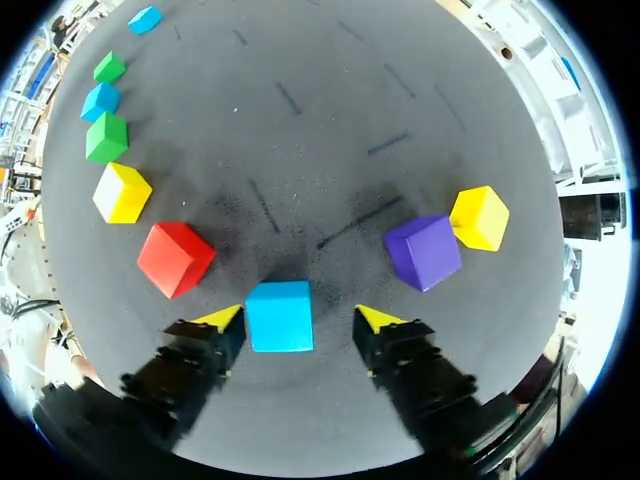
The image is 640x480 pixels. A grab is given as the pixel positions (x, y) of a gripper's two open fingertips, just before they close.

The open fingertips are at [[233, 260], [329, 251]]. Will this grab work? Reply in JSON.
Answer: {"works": false, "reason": "misses"}

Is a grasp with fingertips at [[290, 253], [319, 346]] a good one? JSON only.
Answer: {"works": true}

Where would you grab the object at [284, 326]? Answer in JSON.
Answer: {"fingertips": [[240, 308], [331, 304]]}

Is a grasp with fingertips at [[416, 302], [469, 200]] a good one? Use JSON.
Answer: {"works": false, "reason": "slips"}

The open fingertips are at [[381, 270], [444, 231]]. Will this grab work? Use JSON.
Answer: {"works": true}

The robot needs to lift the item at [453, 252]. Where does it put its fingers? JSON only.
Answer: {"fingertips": [[389, 186], [429, 304]]}

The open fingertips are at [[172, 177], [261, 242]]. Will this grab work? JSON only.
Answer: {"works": false, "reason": "misses"}

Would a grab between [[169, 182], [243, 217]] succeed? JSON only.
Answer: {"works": false, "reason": "misses"}

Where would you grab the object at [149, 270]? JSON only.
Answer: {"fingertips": [[178, 208], [190, 301]]}

